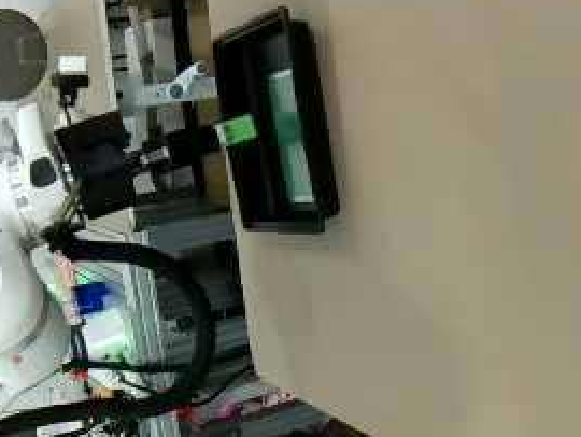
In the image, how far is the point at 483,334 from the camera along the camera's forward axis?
0.515 m

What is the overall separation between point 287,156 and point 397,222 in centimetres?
16.5

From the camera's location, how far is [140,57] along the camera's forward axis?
2.276 metres

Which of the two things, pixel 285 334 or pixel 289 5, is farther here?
pixel 285 334

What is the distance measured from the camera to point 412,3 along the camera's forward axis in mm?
523

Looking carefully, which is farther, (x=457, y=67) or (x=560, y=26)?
(x=457, y=67)

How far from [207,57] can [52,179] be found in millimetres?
1465

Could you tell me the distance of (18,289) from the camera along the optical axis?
2.112ft

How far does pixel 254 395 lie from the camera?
2.322 meters

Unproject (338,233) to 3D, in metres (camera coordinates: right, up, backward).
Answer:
(0.041, -0.013, -0.658)

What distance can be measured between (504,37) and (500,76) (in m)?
0.025

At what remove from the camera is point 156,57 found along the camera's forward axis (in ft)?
7.432

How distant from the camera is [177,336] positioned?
1.815 m

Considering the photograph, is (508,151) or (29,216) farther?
(29,216)

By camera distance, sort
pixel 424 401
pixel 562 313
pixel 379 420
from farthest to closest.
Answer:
pixel 379 420, pixel 424 401, pixel 562 313

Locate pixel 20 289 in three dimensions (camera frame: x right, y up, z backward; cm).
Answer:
(-23.8, -5.8, -64.6)

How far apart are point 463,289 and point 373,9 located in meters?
0.219

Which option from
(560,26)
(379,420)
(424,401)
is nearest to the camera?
(560,26)

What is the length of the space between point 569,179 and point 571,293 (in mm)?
69

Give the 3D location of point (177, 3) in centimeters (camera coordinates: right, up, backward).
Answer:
(-32.1, 61.2, -211.1)

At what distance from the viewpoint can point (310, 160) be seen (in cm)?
63.3

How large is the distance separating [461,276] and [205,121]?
1.706 meters

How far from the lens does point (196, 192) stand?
7.529 ft
